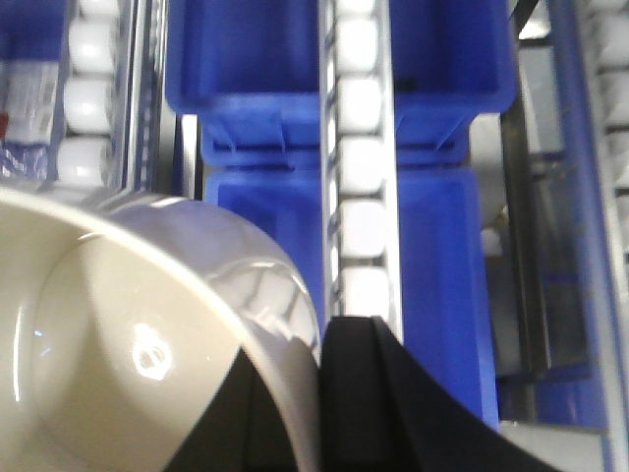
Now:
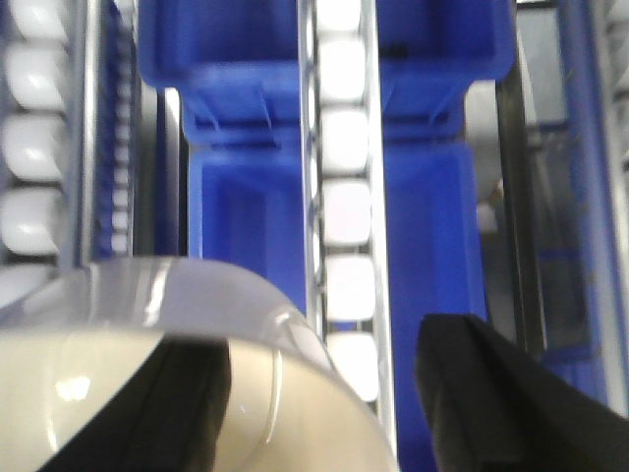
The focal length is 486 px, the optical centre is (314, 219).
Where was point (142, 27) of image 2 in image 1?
[170, 61]
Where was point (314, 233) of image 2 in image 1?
[334, 246]
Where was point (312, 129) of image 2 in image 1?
[331, 153]
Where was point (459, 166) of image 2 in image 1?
[465, 192]
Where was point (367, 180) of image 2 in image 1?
[381, 200]
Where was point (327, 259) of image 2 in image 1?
[344, 270]
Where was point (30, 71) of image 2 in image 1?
[82, 100]
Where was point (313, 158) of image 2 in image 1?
[332, 180]
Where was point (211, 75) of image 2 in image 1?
[233, 103]
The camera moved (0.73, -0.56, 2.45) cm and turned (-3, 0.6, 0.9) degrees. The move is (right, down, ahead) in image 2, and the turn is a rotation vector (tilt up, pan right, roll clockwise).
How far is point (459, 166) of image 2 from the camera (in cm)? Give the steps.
Same point in image 1: (465, 192)
Lens distortion: small
With the camera's turn undone = (465, 192) rotated by (3, -0.6, -0.9) degrees = (459, 164)
Shift in y = 164 − 166 = -2 px, too small to triangulate
Depth by eye ≈ 61.5 cm
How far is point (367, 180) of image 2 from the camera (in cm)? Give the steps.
Same point in image 1: (381, 200)
Lens distortion: small
With the camera's turn undone = (381, 200) rotated by (3, -0.6, -0.9) degrees = (376, 173)
Shift in x = 376 − 367 = 9 px, too small to triangulate
Depth by eye ≈ 23.5 cm
